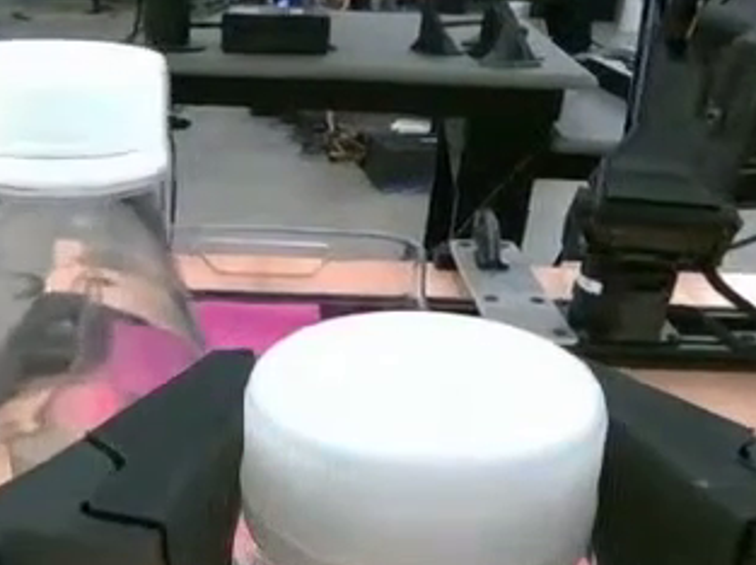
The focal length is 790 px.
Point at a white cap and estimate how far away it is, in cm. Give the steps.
Position in the image: (423, 416)
Edge pixels: (245, 453), (597, 471)
Span in pixels = sqrt((597 - 245)**2 + (471 - 453)**2) = 352 px
Physical span ~ 3.6 cm
Depth = focal length * physical span / span in pixels = 790 * 3.6 / 352 = 8.1 cm
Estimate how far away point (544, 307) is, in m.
0.485
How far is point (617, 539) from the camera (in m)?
0.079
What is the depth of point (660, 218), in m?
0.413
